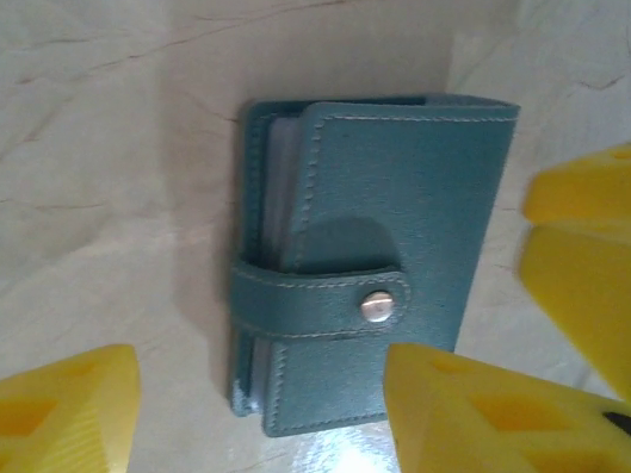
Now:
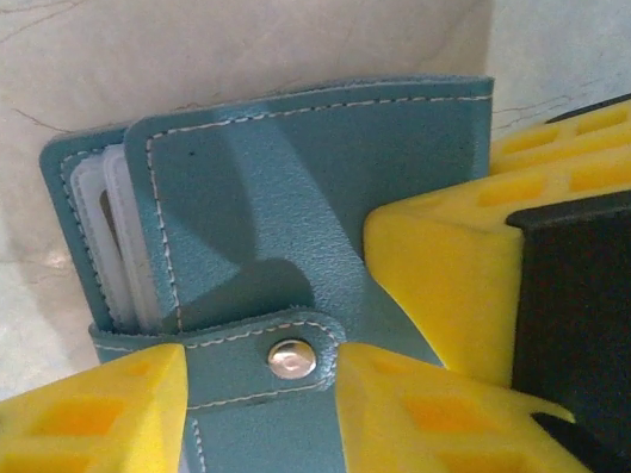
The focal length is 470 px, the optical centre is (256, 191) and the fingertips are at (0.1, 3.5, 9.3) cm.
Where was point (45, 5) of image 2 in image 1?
[229, 18]
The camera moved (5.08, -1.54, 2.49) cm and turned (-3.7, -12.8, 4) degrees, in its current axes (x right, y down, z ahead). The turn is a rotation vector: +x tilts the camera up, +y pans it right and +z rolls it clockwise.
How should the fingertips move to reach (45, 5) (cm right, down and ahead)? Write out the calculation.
In image 1: (229, 18)
Lens distortion: small
Without the rotation = (229, 18) rotated by (3.7, 12.8, -4) degrees = (322, -21)
Parallax in x = 322 - 45 = 277 px
Pixels from centre = 322 - 256 = 66 px
Depth = (focal length · move right - pixels from centre · move ahead) / parallax = (470 · 5.08 - 66 · 2.49) / 277 = (2387.6 - 164.34) / 277 = 2223.26 / 277 = 8.0 cm
Right of the camera = (x - centre x) · depth / focal length = (45 - 256) · 8.0 / 470 = -3.6 cm
Down from the camera = (y - centre y) · depth / focal length = (5 - 191) · 8.0 / 470 = -3.2 cm
From the fingertips = (right, down, depth) - fingertips = (-3.6, -3.2, 8.0) - (0.1, 3.5, 9.3) = (-3.7, -6.7, -1.3) cm
Between the fingers? no
